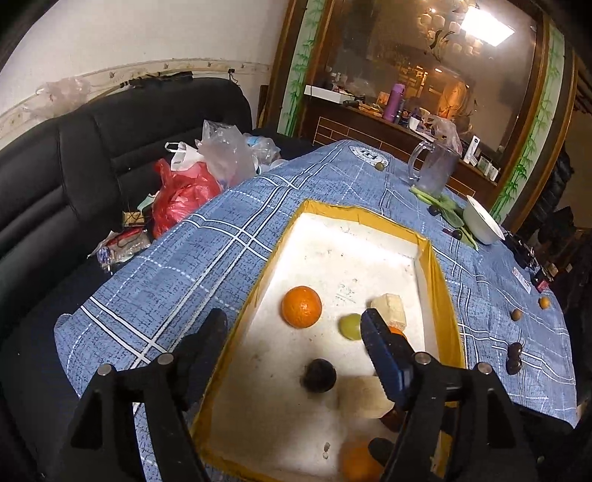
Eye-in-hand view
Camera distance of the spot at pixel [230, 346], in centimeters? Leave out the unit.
14.4
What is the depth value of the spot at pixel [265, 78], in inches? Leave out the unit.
54.9
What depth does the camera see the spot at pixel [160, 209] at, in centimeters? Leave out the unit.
55.1
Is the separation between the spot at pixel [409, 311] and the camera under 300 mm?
Yes
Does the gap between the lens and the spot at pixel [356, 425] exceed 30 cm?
No
